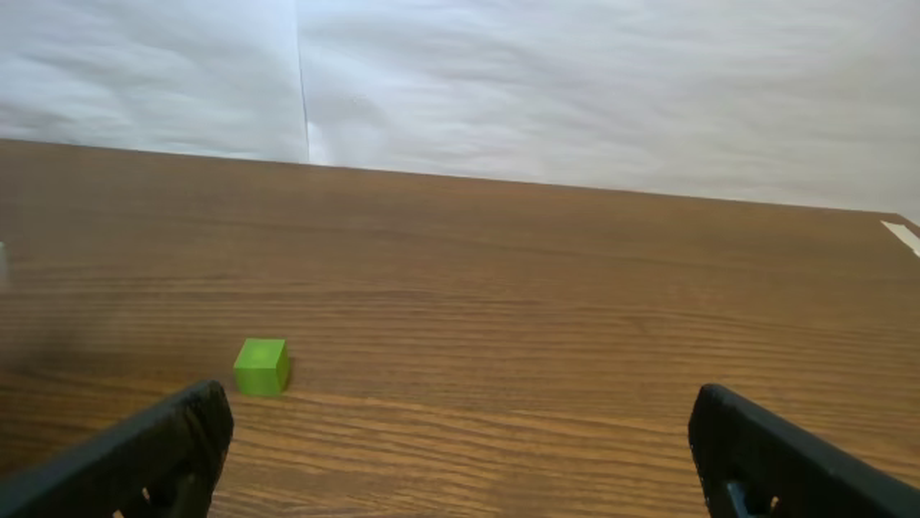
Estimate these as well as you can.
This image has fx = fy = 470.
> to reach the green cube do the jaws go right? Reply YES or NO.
NO
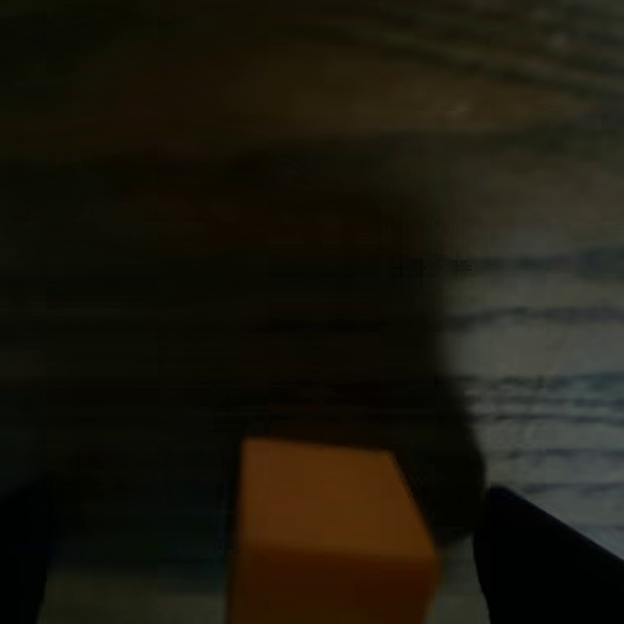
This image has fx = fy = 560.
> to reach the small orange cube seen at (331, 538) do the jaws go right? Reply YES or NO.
YES
